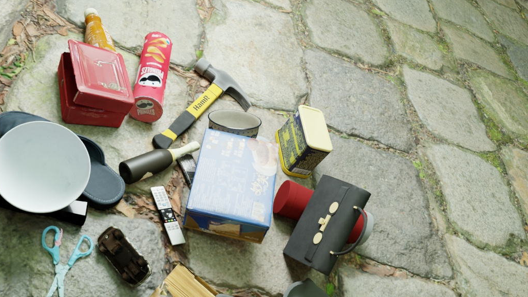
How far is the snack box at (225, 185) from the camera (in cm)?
91.3
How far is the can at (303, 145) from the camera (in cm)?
109.4
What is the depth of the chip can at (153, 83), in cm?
104.6
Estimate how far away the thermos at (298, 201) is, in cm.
101.1
